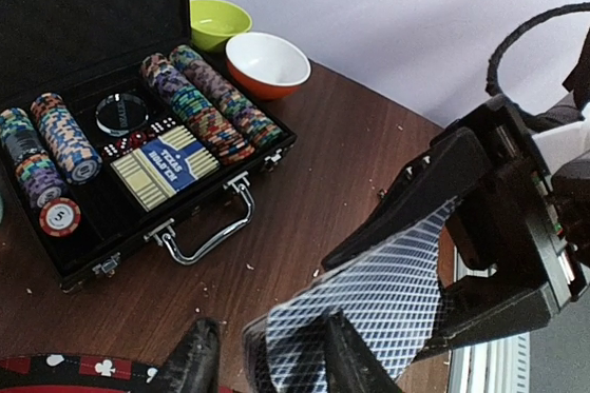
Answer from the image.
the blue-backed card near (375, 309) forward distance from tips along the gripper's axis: 0.4in
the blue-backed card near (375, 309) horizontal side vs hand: right
